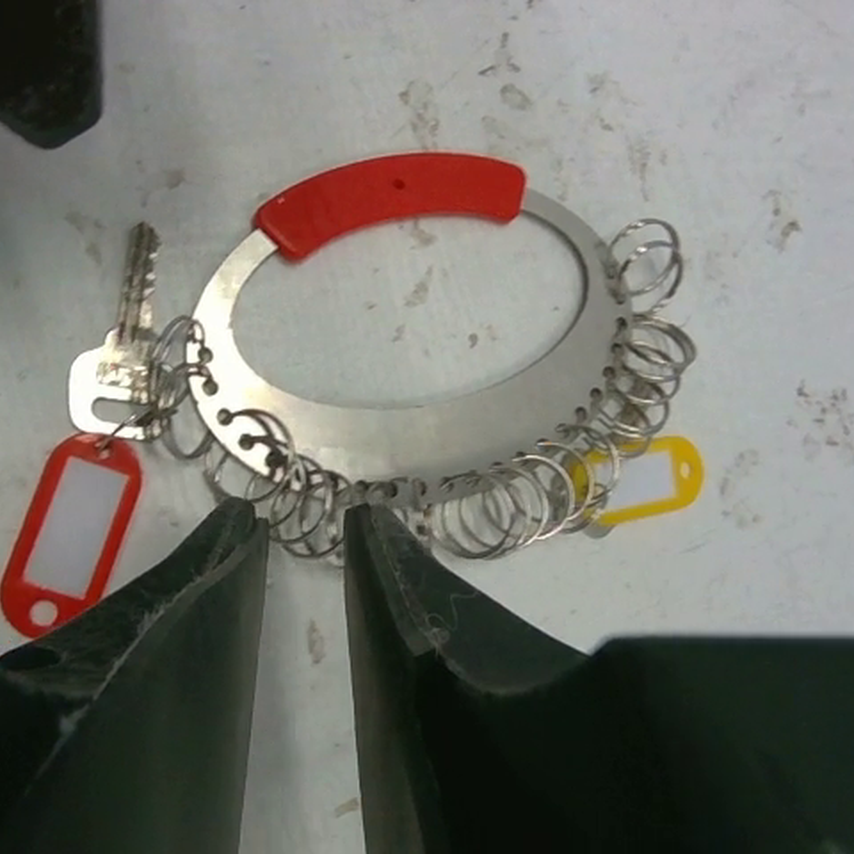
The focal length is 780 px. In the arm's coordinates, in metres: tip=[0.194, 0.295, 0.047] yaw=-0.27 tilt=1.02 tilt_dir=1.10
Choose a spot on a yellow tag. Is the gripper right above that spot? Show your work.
Yellow tag: pixel (660, 479)
Spot straight below the gripper: (250, 519)
Offset right in the image ~ 0.125 m
Offset up in the image ~ 0.012 m
Image right, in the arm's axes = (cos(yaw), sin(yaw)) = (cos(-0.27), sin(-0.27)) = (0.964, -0.267)
Image up, in the arm's axes = (-sin(yaw), cos(yaw)) = (0.267, 0.964)
Move = offset right * image right + offset up * image up = 0.125 * (0.964, -0.267) + 0.012 * (0.267, 0.964) = (0.124, -0.022) m
New position = tip + move = (0.194, 0.295) + (0.124, -0.022) = (0.318, 0.273) m
Distance to move = sqrt(0.124**2 + (-0.022)**2) = 0.126 m
Lined up (within 0.02 m)? 0.126 >= 0.02, so no
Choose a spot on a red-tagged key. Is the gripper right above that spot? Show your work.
Red-tagged key: pixel (86, 497)
Spot straight below the gripper: (250, 519)
Offset right in the image ~ -0.040 m
Offset up in the image ~ 0.006 m
Image right, in the arm's axes = (cos(yaw), sin(yaw)) = (cos(-0.27), sin(-0.27)) = (0.964, -0.267)
Image up, in the arm's axes = (-sin(yaw), cos(yaw)) = (0.267, 0.964)
Move = offset right * image right + offset up * image up = -0.040 * (0.964, -0.267) + 0.006 * (0.267, 0.964) = (-0.037, 0.016) m
New position = tip + move = (0.194, 0.295) + (-0.037, 0.016) = (0.157, 0.311) m
Distance to move = sqrt((-0.037)**2 + 0.016**2) = 0.040 m
Lined up (within 0.02 m)? 0.040 >= 0.02, so no
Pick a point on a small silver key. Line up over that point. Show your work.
Small silver key: pixel (111, 369)
Spot straight below the gripper: (250, 519)
Offset right in the image ~ -0.035 m
Offset up in the image ~ 0.036 m
Image right, in the arm's axes = (cos(yaw), sin(yaw)) = (cos(-0.27), sin(-0.27)) = (0.964, -0.267)
Image up, in the arm's axes = (-sin(yaw), cos(yaw)) = (0.267, 0.964)
Move = offset right * image right + offset up * image up = -0.035 * (0.964, -0.267) + 0.036 * (0.267, 0.964) = (-0.024, 0.044) m
New position = tip + move = (0.194, 0.295) + (-0.024, 0.044) = (0.170, 0.339) m
Distance to move = sqrt((-0.024)**2 + 0.044**2) = 0.050 m
Lined up already (within 0.02 m)? 0.050 >= 0.02, so no
